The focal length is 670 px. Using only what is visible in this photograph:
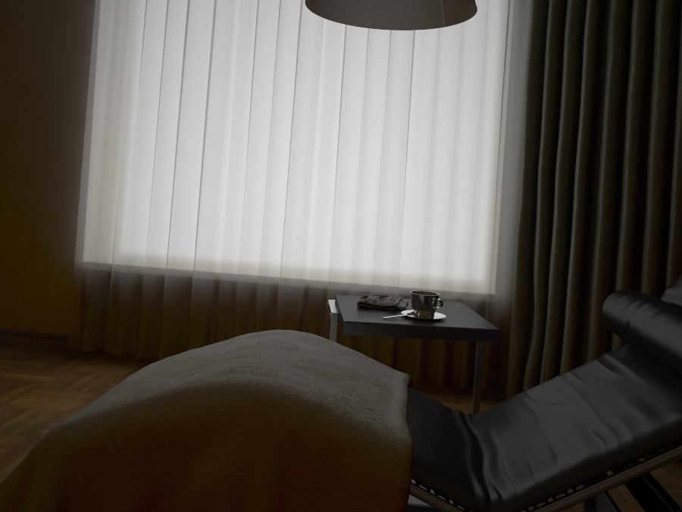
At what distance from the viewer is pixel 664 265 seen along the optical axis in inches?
103

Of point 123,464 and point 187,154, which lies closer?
point 123,464

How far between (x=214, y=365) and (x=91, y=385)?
1633mm

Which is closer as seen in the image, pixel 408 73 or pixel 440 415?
pixel 440 415

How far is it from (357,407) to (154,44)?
2413mm

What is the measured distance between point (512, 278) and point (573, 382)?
4.54 feet

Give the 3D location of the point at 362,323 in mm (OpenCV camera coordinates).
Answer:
(67, 209, 2128)

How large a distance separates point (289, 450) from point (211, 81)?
2.24 metres

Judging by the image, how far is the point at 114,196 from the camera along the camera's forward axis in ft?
10.9

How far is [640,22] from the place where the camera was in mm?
2561

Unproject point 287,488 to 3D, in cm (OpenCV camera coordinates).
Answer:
(-11, 47, 141)

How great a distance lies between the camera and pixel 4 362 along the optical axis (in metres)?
3.25

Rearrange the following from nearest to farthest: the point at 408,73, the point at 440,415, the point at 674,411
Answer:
the point at 674,411 → the point at 440,415 → the point at 408,73

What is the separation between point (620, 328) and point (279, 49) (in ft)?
6.88

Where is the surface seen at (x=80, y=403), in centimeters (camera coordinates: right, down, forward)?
(-105, 59, 276)

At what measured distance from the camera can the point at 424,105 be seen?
3138mm

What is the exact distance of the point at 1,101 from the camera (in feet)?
11.2

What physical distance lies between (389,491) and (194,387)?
0.45 m

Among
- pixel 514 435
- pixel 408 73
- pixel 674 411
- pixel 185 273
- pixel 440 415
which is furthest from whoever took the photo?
pixel 185 273

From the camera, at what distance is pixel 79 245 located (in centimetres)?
335

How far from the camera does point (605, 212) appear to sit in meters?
2.69

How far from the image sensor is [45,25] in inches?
132
